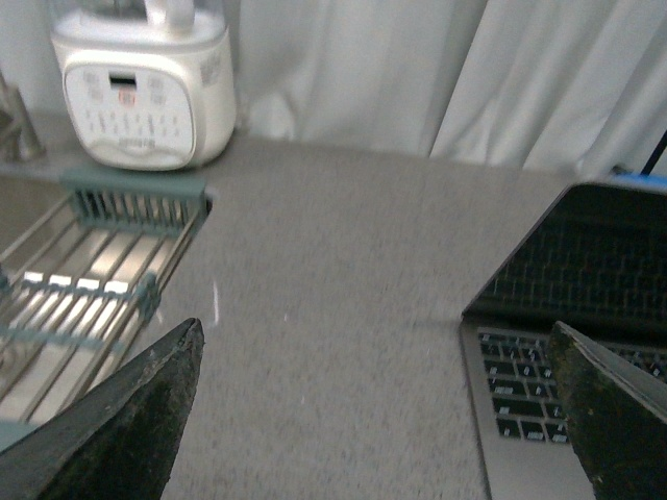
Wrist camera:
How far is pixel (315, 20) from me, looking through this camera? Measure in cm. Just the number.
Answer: 60.7
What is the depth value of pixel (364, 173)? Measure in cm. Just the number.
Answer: 64.6
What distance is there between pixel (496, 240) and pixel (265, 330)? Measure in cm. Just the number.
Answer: 32.5
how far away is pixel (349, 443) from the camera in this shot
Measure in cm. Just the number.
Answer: 31.3
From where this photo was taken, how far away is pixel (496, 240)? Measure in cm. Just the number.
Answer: 53.8
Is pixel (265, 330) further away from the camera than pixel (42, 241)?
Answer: No.
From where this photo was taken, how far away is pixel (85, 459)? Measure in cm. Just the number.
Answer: 6.0
